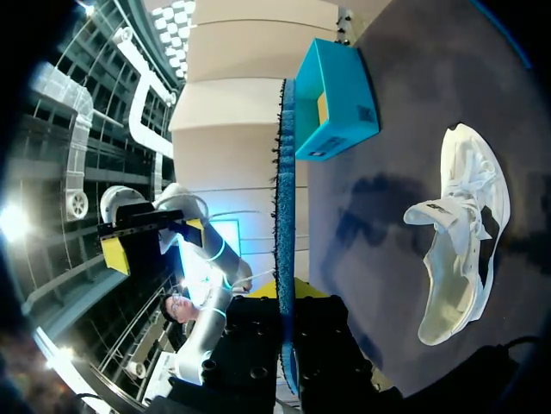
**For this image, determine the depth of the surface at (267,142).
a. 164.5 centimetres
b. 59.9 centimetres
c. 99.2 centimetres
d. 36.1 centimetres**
a.

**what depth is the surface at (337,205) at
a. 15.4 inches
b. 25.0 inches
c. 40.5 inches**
b.

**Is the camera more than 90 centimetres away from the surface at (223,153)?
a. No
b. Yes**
b.

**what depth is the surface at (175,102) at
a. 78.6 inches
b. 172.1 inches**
b.

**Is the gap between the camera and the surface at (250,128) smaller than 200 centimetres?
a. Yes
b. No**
a.

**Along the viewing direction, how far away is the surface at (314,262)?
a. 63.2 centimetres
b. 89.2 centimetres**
b.

